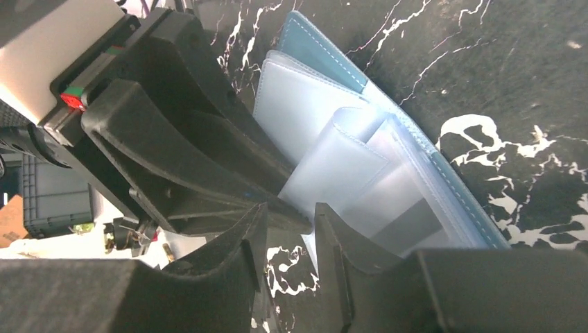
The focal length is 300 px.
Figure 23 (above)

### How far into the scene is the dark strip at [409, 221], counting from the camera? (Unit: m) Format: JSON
{"value_m": 0.127}

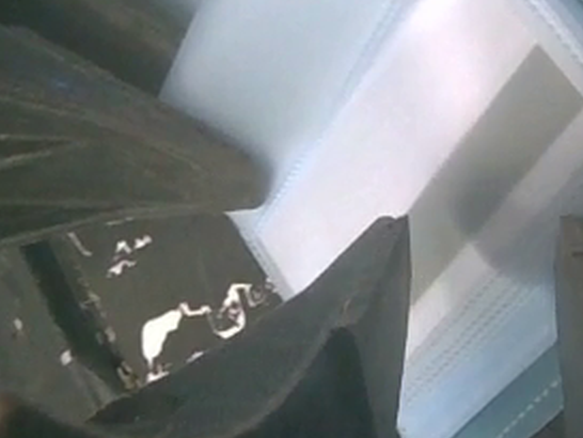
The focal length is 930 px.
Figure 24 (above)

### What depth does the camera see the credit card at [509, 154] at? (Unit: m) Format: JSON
{"value_m": 0.151}

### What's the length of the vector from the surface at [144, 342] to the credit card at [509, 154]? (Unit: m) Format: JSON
{"value_m": 0.158}

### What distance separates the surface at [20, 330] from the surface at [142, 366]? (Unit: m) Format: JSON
{"value_m": 0.078}

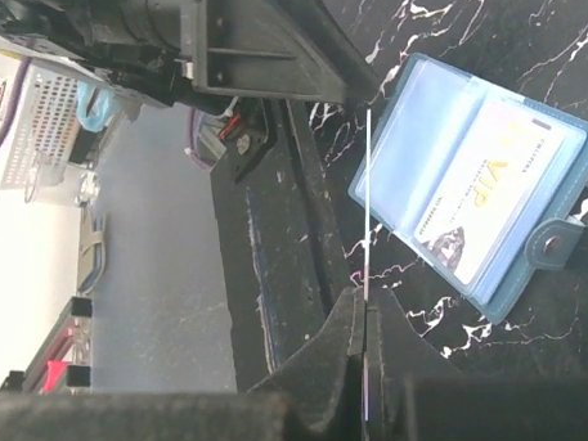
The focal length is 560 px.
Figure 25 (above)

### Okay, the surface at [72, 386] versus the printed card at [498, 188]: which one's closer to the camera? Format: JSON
{"value": "printed card at [498, 188]"}

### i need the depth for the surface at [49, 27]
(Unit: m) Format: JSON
{"value_m": 0.395}

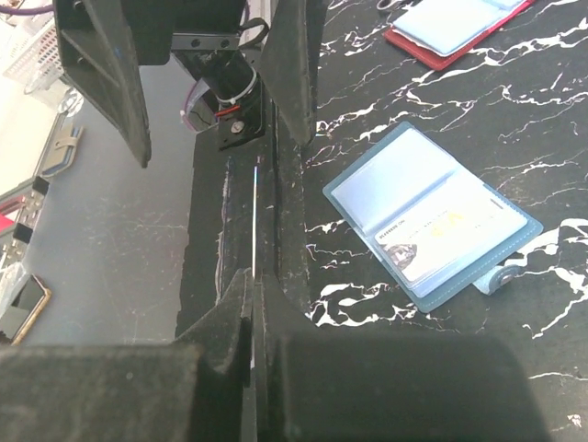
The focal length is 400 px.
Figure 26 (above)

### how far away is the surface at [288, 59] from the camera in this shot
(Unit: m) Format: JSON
{"value_m": 0.230}

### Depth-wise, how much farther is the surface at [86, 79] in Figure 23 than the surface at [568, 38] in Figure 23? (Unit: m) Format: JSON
{"value_m": 0.021}

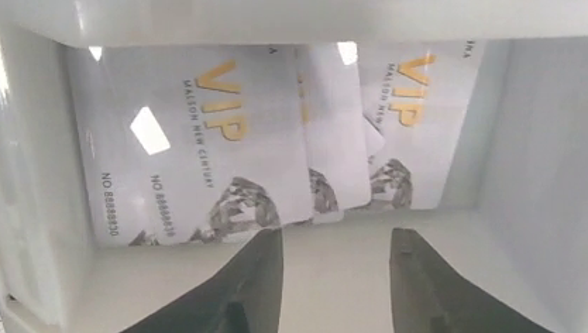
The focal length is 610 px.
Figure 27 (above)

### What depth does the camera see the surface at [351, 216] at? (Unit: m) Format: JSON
{"value_m": 0.228}

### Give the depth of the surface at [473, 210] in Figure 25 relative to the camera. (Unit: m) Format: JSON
{"value_m": 0.279}

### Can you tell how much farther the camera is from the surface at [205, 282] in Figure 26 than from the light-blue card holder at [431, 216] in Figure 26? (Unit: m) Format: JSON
{"value_m": 0.093}

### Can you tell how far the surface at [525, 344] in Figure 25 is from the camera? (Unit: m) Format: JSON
{"value_m": 0.248}

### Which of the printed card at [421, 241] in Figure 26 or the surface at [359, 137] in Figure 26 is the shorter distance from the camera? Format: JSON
{"value": "printed card at [421, 241] in Figure 26"}

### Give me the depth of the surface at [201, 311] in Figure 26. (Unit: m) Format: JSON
{"value_m": 0.407}

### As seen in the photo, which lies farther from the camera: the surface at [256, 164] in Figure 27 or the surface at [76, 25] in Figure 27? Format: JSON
{"value": "surface at [256, 164] in Figure 27"}

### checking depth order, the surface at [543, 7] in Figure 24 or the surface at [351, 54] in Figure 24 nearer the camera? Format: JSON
{"value": "surface at [543, 7] in Figure 24"}

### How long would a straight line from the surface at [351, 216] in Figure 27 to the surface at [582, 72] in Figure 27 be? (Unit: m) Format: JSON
{"value_m": 0.097}

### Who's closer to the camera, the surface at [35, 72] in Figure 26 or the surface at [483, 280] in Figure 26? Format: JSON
{"value": "surface at [483, 280] in Figure 26"}

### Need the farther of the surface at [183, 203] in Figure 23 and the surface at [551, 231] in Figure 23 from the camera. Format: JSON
{"value": "surface at [183, 203] in Figure 23"}

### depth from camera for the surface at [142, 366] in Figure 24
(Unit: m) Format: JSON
{"value_m": 0.286}

